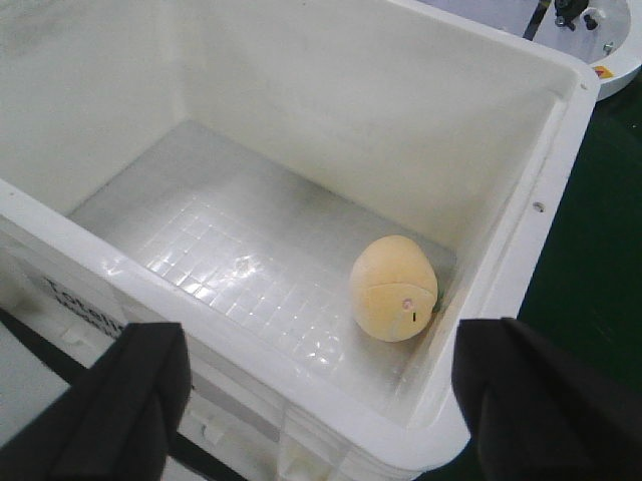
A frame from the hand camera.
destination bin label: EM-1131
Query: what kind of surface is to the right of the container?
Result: it's a dark green surface.
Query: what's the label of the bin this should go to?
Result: it should go to the bin labeled EM-1131.
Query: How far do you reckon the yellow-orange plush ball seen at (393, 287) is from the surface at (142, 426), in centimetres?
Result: 30.5 centimeters.
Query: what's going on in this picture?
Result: a pale orange, rounded object sits in one corner of an otherwise empty white plastic bin, with two dark gripper fingers poking in at the bottom of the view.
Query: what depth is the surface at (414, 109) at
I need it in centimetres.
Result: 39.7 centimeters.
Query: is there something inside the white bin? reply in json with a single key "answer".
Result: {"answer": "yes"}
